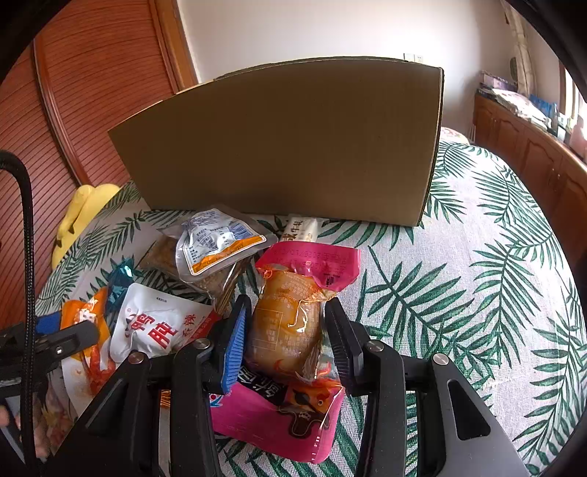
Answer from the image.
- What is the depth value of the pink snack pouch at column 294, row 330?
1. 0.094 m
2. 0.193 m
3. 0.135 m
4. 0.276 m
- 1
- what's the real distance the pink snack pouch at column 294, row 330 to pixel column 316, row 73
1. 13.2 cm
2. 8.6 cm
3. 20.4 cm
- 1
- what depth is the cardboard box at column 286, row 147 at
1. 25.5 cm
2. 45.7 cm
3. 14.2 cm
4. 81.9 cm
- 3
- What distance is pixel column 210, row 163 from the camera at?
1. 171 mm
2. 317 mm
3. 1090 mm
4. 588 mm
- 1
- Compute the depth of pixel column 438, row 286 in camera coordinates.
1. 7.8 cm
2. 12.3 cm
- 2
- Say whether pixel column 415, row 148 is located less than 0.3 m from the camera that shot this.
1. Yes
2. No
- 1
